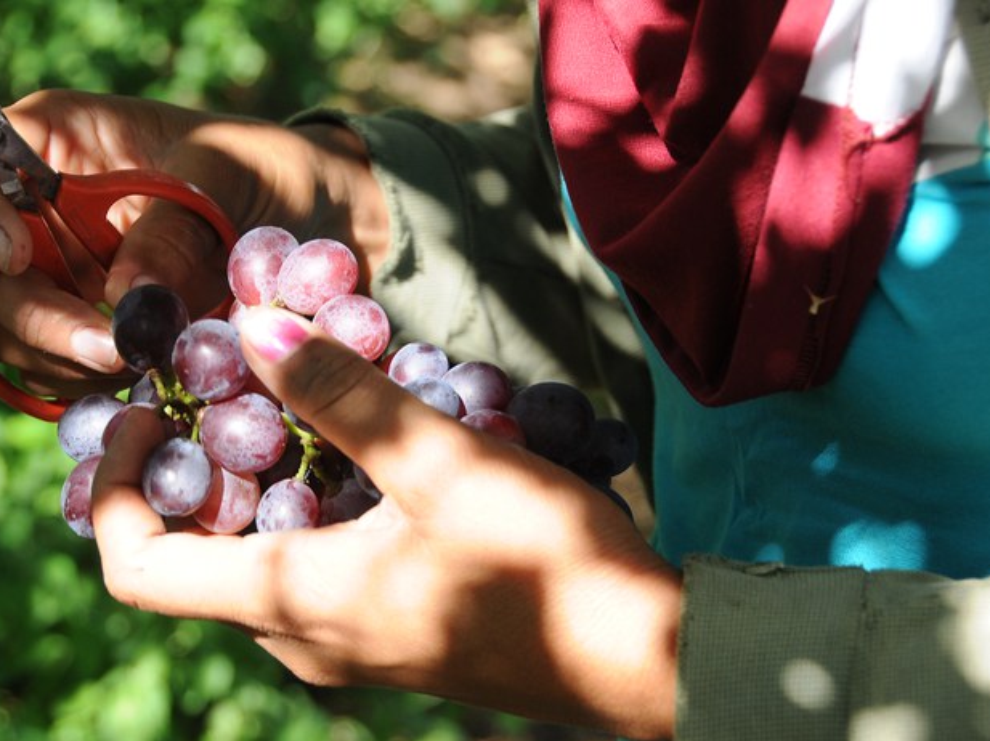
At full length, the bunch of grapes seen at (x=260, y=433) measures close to 0.163 m.
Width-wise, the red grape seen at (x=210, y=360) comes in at 0.023 m.
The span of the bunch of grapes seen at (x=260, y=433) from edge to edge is 0.083 m.
